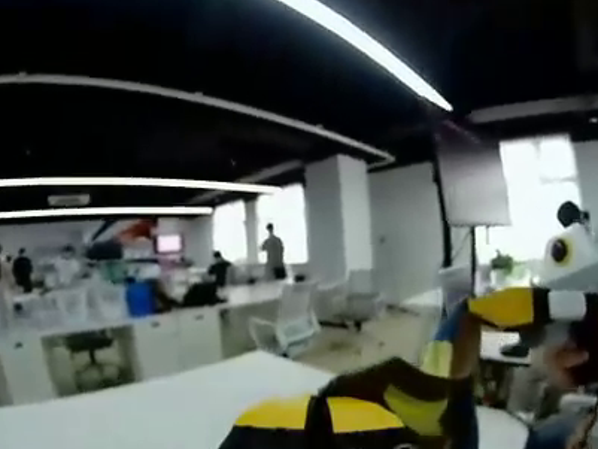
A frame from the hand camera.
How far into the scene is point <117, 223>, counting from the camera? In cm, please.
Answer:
roughly 685.6 centimetres
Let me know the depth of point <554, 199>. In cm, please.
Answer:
roughly 337.1 centimetres
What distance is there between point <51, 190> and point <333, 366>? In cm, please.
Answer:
roughly 595.8 centimetres
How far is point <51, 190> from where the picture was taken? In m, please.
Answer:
roughly 4.786 metres
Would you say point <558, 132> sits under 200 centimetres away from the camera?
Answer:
no
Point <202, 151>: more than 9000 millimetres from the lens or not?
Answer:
no
